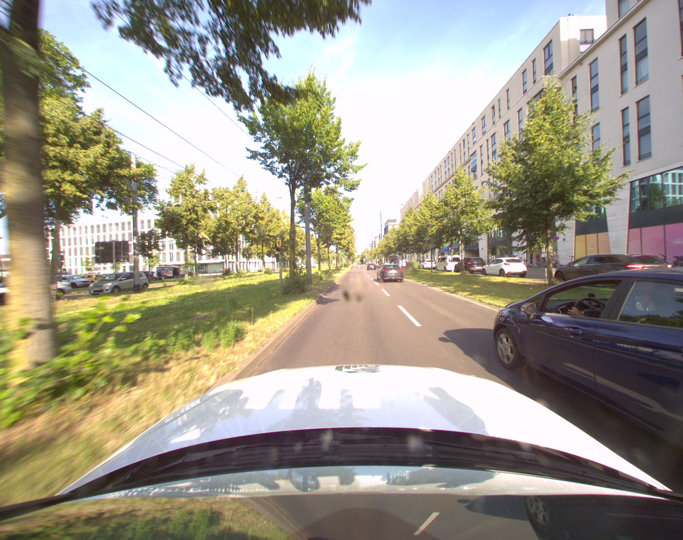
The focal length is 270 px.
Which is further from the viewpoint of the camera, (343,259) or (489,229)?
(343,259)

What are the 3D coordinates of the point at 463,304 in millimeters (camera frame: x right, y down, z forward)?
(4376, 1228, 9648)

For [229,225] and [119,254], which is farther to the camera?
[229,225]

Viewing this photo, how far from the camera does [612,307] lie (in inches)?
112

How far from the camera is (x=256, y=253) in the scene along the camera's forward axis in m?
74.6

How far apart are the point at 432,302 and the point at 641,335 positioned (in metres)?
8.52

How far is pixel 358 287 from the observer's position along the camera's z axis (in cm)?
1723

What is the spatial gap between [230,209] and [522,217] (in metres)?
28.9

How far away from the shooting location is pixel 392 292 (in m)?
14.0

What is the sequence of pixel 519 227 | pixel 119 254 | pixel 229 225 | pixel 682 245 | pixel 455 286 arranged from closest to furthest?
pixel 519 227 < pixel 455 286 < pixel 682 245 < pixel 119 254 < pixel 229 225

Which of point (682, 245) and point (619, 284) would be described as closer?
point (619, 284)

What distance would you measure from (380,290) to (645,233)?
2185 centimetres

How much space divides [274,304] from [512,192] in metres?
10.9

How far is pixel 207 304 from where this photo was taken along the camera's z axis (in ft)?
35.5

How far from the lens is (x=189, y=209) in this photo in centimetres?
2307

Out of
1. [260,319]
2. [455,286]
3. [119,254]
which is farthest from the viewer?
[119,254]

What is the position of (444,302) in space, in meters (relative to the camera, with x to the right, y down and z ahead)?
(3.86, 1.21, 10.02)

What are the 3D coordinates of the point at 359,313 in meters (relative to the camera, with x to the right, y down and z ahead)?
(0.56, 1.32, 8.49)

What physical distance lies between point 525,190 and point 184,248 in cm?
2396

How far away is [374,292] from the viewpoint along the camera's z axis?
46.5ft

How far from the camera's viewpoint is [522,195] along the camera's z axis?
11.3m

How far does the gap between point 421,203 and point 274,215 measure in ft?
74.4

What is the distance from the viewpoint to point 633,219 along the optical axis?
20.4m
